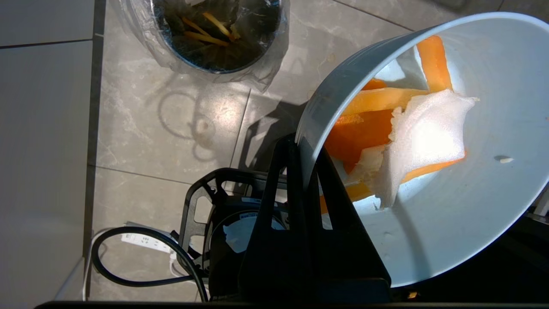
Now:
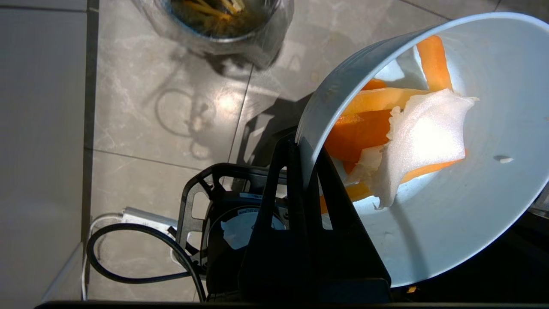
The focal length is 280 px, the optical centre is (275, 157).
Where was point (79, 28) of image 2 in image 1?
[84, 56]
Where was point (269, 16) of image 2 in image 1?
[266, 49]
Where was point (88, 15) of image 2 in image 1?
[94, 41]
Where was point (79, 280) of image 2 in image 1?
[80, 293]
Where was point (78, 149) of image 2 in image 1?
[81, 169]
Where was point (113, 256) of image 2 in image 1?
[114, 268]
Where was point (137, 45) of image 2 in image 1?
[140, 68]
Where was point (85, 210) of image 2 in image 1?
[87, 225]
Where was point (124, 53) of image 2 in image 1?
[127, 75]
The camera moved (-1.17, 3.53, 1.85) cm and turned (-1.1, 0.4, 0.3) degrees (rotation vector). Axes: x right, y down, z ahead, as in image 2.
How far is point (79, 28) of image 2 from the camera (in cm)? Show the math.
Match in image 1: (84, 56)
Lens distortion: small
Corrected for the turn = (84, 56) rotated by (1.1, -0.4, -0.3) degrees = (79, 50)
Shift in y = 50 - 28 = 22 px
Pixels from centre = 50 - 157 = -107 px
Depth = (focal length × move down - pixels from centre × move ahead) / shift = (280 × 3.53 - (-107) × 1.85) / 22 = (988.4 - (-197.95)) / 22 = 1186.35 / 22 = 53.9 cm
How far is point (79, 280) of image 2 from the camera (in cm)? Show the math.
Match in image 1: (80, 293)
Lens distortion: small
Corrected for the turn = (80, 293) rotated by (1.1, -0.4, -0.3) degrees = (80, 288)
Shift in y = 288 - 280 = 8 px, too small to triangulate
Estimated depth ≈ 82.1 cm
